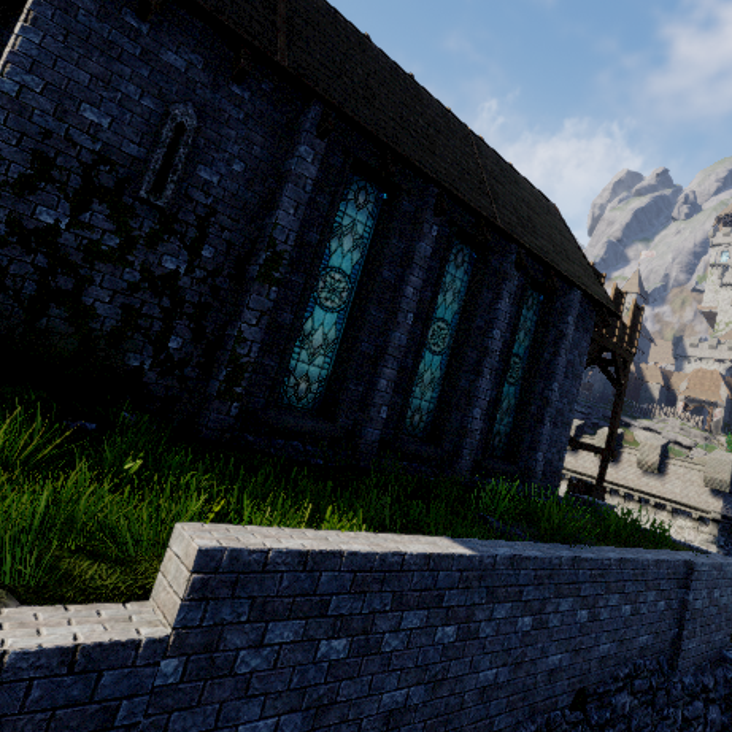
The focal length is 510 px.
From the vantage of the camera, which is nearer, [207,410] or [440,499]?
[207,410]

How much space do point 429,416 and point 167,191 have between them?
22.9ft

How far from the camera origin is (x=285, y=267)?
8.48 meters

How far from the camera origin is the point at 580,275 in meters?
14.4

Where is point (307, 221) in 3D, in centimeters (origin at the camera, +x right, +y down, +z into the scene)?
(-101, -257, 886)

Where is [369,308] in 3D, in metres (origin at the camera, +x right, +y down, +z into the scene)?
(0.09, -1.14, 9.78)

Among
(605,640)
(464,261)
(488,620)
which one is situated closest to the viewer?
(488,620)

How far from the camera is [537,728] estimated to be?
22.5ft

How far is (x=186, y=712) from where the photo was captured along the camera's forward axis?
13.0ft

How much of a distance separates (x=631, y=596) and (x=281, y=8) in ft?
38.5

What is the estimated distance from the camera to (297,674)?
450 centimetres

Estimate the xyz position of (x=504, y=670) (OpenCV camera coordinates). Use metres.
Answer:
(1.69, 3.65, 6.34)

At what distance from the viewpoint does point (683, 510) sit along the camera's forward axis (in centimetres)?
3004

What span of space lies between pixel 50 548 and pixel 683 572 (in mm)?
10559

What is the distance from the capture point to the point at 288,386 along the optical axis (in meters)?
9.34

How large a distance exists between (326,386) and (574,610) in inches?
214

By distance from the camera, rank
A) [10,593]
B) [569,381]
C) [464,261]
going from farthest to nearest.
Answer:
[569,381]
[464,261]
[10,593]

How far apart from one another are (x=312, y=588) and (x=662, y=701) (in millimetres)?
8531

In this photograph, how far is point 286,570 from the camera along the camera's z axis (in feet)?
14.1

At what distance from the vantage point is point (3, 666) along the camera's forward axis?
10.7ft

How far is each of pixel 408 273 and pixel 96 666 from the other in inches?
315

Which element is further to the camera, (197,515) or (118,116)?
(118,116)

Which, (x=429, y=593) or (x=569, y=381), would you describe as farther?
(x=569, y=381)
